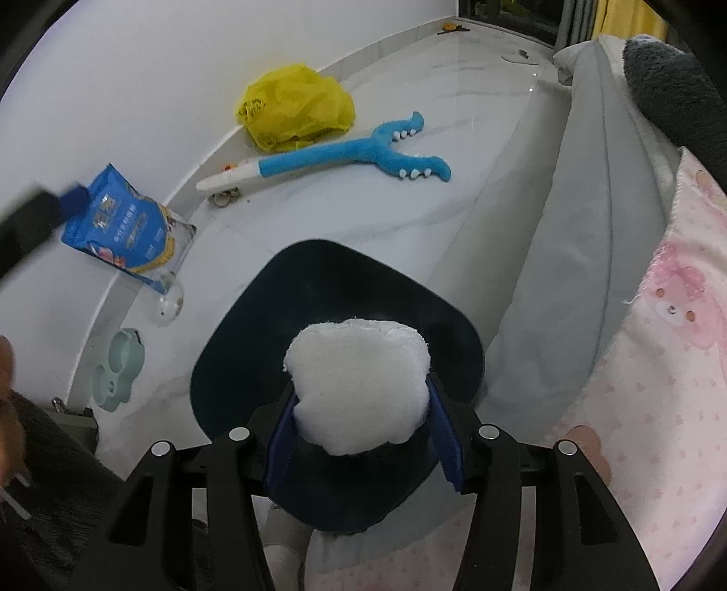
Query: Not the pixel distance, the real one: how far is the blue bag near (129,227) from the white wad near (358,390)? I need it in cm. Just the number.
Result: 70.8
Query: Check if the dark bin near (236,355) is closer to camera than the white wad near (358,390).
Result: nope
Query: Depth estimate for the spot at (422,238), please. I need it in cm. Just the number.
Result: 56.1
